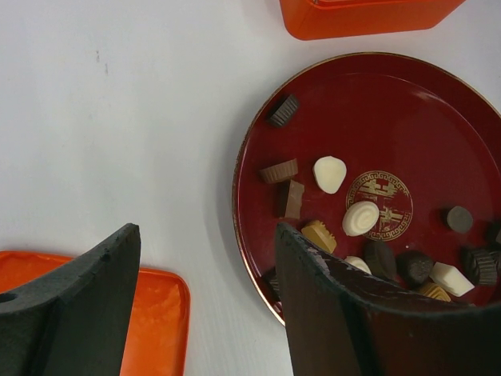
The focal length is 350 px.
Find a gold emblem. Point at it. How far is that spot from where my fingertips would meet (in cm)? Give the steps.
Where the fingertips would meet: at (206, 228), depth ≈ 14.9 cm
Gold emblem: at (379, 204), depth ≈ 33.9 cm
Forward = object depth - fingertip depth = 33.9 - 14.9 = 19.0 cm
Right of the fingertips ≈ 16.8 cm
Down from the fingertips ≈ 0.0 cm
Straight-line distance = √(forward² + right² + down²) = √(19.0² + 16.8² + 0.0²) = 25.4 cm
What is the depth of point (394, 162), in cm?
34.9
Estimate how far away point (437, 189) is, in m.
0.348
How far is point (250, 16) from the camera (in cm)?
36.4
